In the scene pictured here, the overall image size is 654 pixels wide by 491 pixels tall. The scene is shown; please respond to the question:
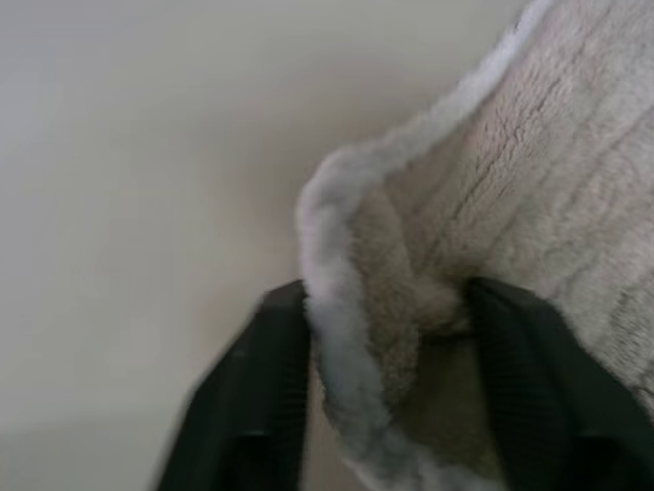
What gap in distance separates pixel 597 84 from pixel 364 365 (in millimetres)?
78

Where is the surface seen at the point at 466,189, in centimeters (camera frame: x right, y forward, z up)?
(2.9, 10.0, 1.2)

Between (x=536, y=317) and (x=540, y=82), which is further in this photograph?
(x=540, y=82)

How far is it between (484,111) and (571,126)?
0.72 inches

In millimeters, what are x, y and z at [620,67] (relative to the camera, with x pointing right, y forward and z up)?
(63, 100, 38)

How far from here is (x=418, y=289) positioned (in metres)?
0.094

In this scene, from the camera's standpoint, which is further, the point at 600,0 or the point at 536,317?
the point at 600,0

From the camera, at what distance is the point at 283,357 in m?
0.069

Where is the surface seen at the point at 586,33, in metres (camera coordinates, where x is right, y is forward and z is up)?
(0.057, 0.103, 0.047)

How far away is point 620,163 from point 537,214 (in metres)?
0.020

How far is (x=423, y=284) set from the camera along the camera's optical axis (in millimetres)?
95

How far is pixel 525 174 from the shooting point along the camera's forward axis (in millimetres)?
99

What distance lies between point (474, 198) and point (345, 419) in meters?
0.052

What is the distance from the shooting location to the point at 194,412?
0.068m

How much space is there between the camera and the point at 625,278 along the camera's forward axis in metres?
0.092

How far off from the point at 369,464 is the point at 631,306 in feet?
0.194

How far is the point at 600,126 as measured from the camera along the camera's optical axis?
0.098 m

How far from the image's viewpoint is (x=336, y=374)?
0.077 metres

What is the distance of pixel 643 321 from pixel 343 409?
2.38 inches

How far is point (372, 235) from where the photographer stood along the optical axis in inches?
3.50
